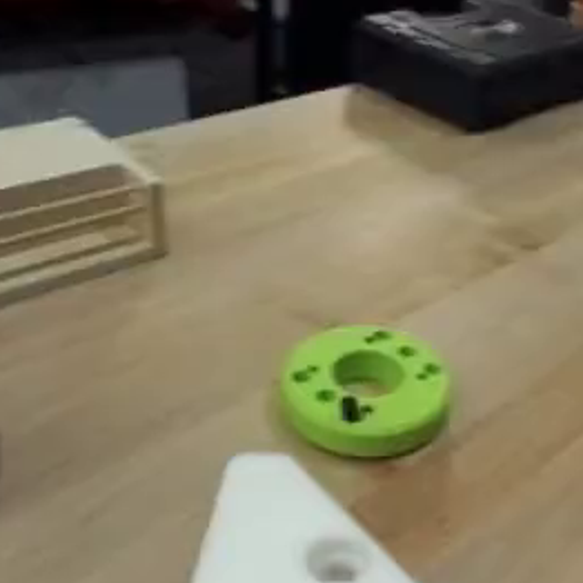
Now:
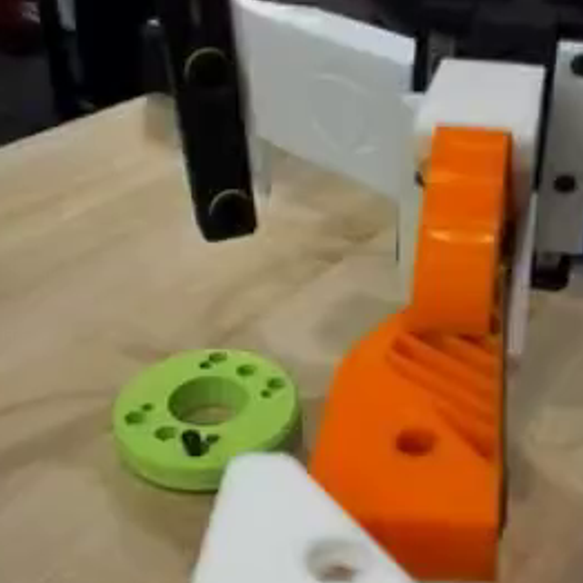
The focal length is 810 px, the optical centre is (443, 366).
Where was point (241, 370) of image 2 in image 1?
[402, 350]
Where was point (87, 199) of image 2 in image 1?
[284, 173]
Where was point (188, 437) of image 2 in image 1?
[346, 403]
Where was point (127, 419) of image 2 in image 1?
[294, 376]
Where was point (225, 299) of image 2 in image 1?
[394, 283]
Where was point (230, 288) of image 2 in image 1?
[400, 273]
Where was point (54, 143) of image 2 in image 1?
[261, 118]
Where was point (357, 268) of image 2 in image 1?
[521, 274]
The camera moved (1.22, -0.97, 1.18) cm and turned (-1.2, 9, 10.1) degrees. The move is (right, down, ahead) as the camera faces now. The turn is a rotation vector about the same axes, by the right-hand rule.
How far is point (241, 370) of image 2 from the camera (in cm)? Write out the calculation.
In image 1: (402, 350)
Lens distortion: small
Without the rotation = (402, 350) rotated by (1.2, -9, -10.1) degrees = (269, 352)
Disparity in x = 269 - 241 = 28 px
Pixels from centre = 269 - 443 = -174 px
Depth = (focal length * move right - pixels from centre * move ahead) / disparity = (810 * 1.22 - (-174) * 1.18) / 28 = (988.2 - (-205.32)) / 28 = 1193.52 / 28 = 42.6 cm
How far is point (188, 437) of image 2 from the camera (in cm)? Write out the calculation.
In image 1: (346, 403)
Lens distortion: small
Without the rotation = (346, 403) rotated by (1.2, -9, -10.1) degrees = (221, 415)
Disparity in x = 221 - 188 = 33 px
Pixels from centre = 221 - 443 = -222 px
Depth = (focal length * move right - pixels from centre * move ahead) / disparity = (810 * 1.22 - (-222) * 1.18) / 33 = (988.2 - (-261.96)) / 33 = 1250.16 / 33 = 37.9 cm
